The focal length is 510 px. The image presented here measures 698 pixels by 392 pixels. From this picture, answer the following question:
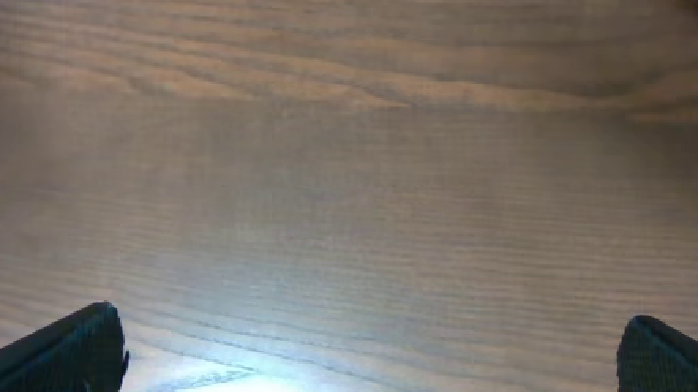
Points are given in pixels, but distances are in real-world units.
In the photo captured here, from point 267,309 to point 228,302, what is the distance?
2.7 centimetres

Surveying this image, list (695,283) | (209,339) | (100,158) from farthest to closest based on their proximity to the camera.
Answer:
(100,158) > (209,339) > (695,283)

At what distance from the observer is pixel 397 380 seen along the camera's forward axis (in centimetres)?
31.9

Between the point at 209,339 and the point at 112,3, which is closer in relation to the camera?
the point at 209,339

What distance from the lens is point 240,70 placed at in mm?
367

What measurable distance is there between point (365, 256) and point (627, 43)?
222 mm

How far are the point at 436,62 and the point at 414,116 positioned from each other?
0.134 feet

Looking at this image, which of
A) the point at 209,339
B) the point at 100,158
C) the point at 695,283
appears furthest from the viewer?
the point at 100,158

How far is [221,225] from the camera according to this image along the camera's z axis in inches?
13.90

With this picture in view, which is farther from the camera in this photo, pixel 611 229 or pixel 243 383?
pixel 243 383

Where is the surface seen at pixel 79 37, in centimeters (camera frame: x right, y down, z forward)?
(-20.8, -12.3, 39.5)

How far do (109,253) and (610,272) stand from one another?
0.329 m

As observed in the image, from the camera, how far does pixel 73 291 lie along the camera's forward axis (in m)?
0.365

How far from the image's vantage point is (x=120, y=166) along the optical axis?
0.373 metres

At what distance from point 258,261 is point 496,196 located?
6.34 inches

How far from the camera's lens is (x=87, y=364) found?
0.288 feet

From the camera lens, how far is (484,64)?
33.8cm

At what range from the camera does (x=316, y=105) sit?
354 mm

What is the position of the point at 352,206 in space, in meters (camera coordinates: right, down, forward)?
(0.003, 0.006, 0.340)

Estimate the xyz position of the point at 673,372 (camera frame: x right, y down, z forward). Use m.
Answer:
(0.049, 0.027, 0.077)

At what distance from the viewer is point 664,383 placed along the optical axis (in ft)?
0.260

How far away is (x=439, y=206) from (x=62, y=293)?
0.267 metres

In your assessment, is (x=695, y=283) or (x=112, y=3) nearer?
(x=695, y=283)
